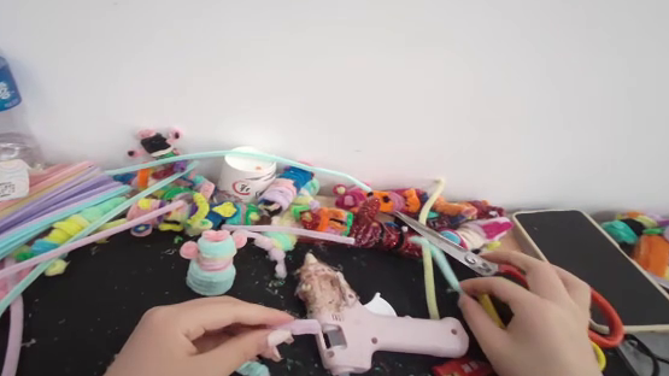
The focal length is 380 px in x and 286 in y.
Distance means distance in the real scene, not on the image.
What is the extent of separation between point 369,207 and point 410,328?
0.129 m

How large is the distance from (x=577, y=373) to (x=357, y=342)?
0.132 m

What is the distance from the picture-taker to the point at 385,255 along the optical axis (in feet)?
1.315

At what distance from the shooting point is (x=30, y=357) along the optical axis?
25.5 cm

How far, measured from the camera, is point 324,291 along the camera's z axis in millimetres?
321

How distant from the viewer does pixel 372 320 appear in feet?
1.030

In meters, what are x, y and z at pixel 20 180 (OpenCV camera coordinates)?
(-0.270, -0.008, 0.299)

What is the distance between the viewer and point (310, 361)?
0.987 ft

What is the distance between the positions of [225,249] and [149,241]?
97mm

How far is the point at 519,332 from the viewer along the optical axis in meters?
0.291

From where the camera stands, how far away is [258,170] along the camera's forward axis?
0.360m

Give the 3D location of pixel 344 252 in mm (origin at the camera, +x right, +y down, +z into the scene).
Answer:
(7, 80, 390)

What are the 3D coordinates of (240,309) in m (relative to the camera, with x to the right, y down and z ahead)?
(-0.059, 0.096, 0.245)

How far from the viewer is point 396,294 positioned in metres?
0.363

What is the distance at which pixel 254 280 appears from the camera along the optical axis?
344 millimetres
